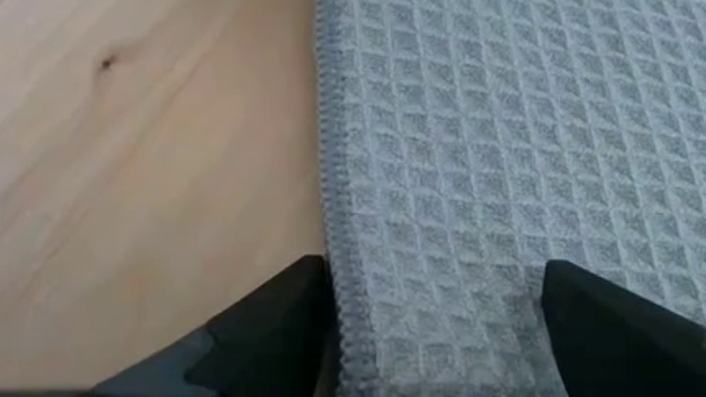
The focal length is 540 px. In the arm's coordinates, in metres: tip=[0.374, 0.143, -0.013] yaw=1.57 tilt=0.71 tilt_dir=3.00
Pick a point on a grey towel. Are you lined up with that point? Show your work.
Grey towel: pixel (618, 95)
Where the gripper would land, going straight down: (438, 295)
Offset right in the image ≈ 0.041 m
Offset up in the image ≈ 0.045 m
Image right, in the arm's axes = (cos(yaw), sin(yaw)) = (cos(1.57), sin(1.57)) = (0.001, 1.000)
Image up, in the arm's axes = (-sin(yaw), cos(yaw)) = (-1.000, 0.001)
Move = offset right × image right + offset up × image up = 0.041 × (0.001, 1.000) + 0.045 × (-1.000, 0.001) = (-0.045, 0.041) m
Goal = tip + move = (0.374, 0.143) + (-0.045, 0.041) = (0.329, 0.184) m
Distance to move = √((-0.045)² + 0.041²) = 0.061 m
Lined up (within 0.02 m)? 0.061 ≥ 0.02, so no
